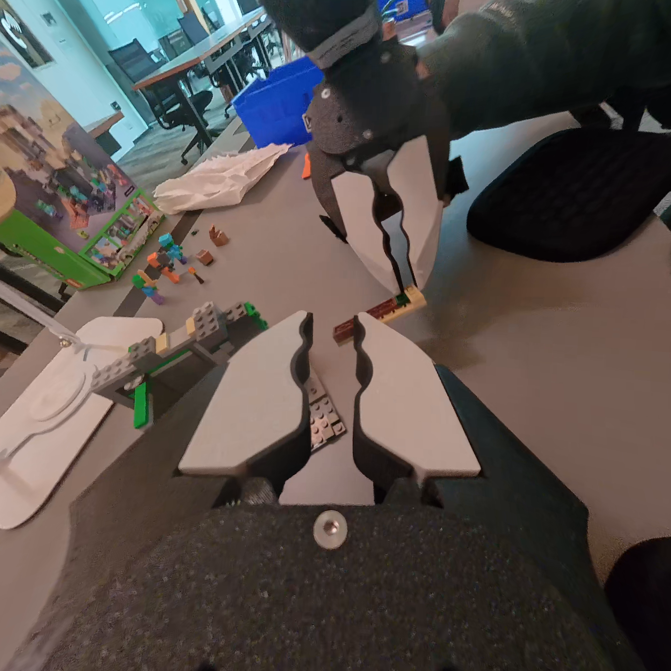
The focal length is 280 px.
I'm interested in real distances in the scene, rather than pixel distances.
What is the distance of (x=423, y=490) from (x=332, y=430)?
0.480ft

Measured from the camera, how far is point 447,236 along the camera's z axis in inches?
11.41

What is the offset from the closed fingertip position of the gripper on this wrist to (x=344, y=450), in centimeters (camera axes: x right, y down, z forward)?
(0.8, 9.0, 5.4)

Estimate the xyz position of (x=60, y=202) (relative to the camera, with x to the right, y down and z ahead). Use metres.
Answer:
(-0.396, -0.192, 0.405)

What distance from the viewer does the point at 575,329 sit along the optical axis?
19.8 cm

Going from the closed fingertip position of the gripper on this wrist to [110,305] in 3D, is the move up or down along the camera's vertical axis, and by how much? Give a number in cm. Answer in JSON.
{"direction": "up", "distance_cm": 3.5}

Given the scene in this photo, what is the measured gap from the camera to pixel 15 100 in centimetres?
37.4

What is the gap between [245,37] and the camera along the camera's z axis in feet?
10.188

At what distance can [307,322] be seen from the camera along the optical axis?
11.8 cm

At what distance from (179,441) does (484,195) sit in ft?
1.065

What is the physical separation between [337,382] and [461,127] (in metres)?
0.252

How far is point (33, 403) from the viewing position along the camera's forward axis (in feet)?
1.088

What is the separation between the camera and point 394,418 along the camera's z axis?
7.5 centimetres

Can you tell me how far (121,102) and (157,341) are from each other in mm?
6809

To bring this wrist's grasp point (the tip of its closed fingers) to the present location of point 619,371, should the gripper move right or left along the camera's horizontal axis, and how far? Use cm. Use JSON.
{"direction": "right", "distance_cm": 17.8}

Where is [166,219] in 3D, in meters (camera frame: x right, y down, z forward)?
(-0.334, -0.229, 0.556)

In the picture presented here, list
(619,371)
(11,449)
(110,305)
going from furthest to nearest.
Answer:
(110,305)
(11,449)
(619,371)

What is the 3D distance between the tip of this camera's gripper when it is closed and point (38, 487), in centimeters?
32.6

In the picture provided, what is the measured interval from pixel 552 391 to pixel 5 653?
0.399m

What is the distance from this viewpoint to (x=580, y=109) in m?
0.347

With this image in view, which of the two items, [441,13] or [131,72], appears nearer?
[441,13]

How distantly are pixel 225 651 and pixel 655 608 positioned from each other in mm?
172

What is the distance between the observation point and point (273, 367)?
3.60 inches

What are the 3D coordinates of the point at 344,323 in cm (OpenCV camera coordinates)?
(0.7, -0.8, 20.3)

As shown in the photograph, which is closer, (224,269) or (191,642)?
(191,642)

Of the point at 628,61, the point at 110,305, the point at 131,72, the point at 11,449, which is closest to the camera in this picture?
the point at 628,61

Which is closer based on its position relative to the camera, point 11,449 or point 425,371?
point 425,371
